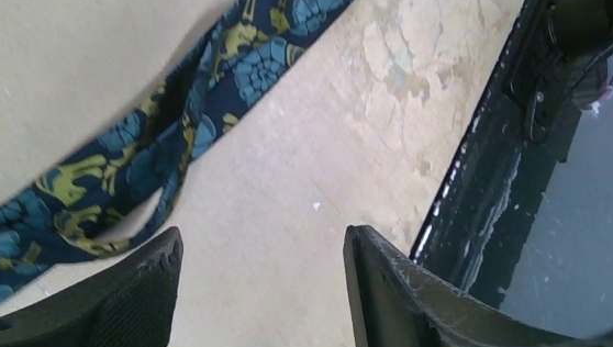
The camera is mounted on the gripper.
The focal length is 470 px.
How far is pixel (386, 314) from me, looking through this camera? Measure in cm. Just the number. 10.5
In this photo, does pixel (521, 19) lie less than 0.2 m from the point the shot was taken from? No
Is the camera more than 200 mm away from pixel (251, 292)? Yes
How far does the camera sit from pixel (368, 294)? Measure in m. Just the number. 0.129
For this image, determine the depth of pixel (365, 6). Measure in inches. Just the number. 14.3
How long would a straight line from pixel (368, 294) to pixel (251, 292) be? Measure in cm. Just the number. 20.1
